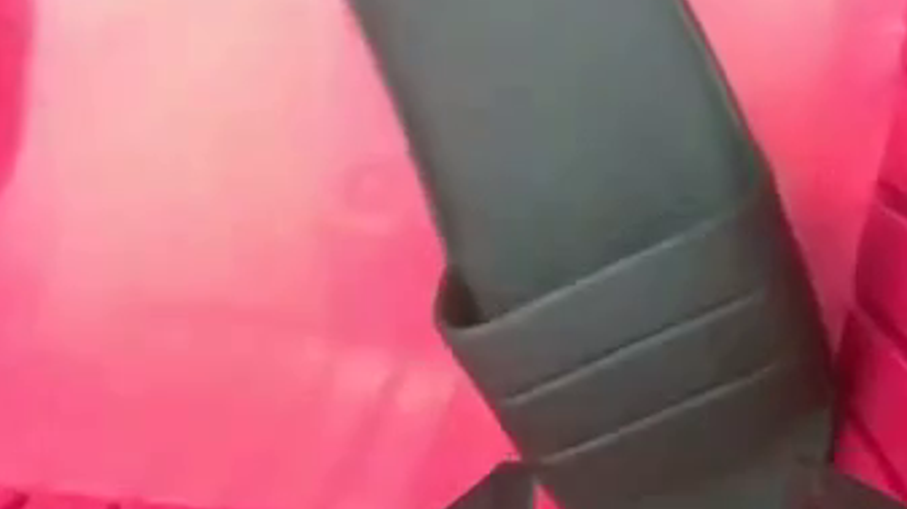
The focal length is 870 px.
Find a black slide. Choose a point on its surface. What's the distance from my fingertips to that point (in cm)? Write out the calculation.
Where the fingertips would meet: at (665, 489), depth ≈ 10.9 cm
Black slide: at (625, 302), depth ≈ 20.2 cm
Forward = object depth - fingertip depth = 20.2 - 10.9 = 9.3 cm
Right of the fingertips ≈ 0.0 cm
Down from the fingertips ≈ -2.7 cm
Total distance = sqrt(forward^2 + right^2 + down^2) = sqrt(9.3^2 + 0.0^2 + (-2.7)^2) = 9.7 cm
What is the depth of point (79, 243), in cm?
26.6
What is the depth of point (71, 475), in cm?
28.9
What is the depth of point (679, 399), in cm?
21.5
